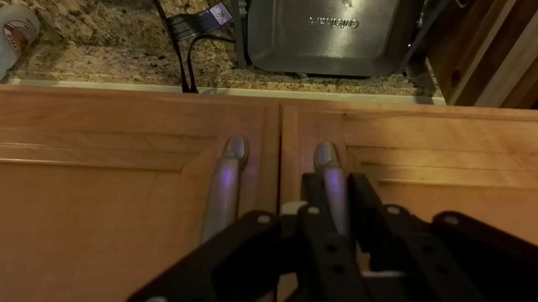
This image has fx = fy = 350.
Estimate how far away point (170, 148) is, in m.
0.212
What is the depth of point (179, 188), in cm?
20.1
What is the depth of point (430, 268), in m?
0.090
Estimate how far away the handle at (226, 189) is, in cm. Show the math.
Physical size ≈ 1.4 cm
Edge pixels: (210, 186), (238, 192)
Size in the image = √((238 - 210)² + (192 - 186)²) = 29 px
Depth = focal length × physical size / size in the image = 350 × 1.4 / 29 = 16.9 cm
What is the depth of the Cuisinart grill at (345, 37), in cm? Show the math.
Physical size ≈ 32.4 cm
Edge pixels: (235, 37), (422, 37)
Size in the image = 422 - 235 = 187 px
Depth = focal length × physical size / size in the image = 350 × 32.4 / 187 = 60.6 cm
